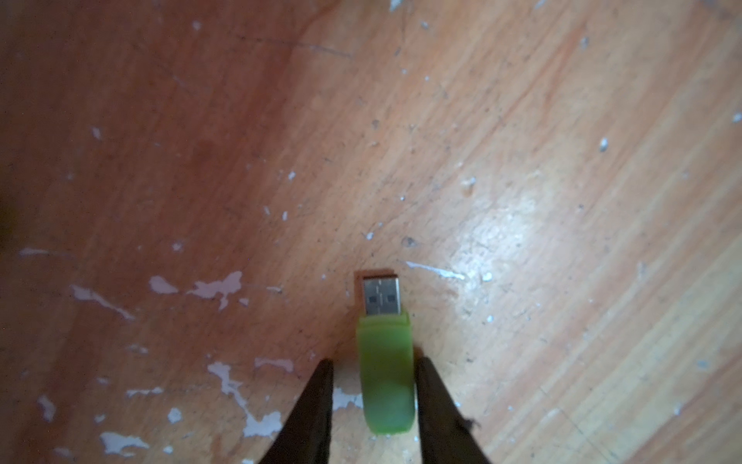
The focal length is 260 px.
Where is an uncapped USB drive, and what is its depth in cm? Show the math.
Pixel: (386, 373)
Endpoints: (380, 275), (390, 434)
Span in pixels = sqrt((390 - 380)**2 + (434 - 275)**2) = 159 px
Real span ~ 5.2 cm
Depth = focal length * real span / span in pixels = 260 * 5.2 / 159 = 8.5 cm
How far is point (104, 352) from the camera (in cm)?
9.2
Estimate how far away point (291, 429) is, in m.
0.066
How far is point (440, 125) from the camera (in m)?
0.078
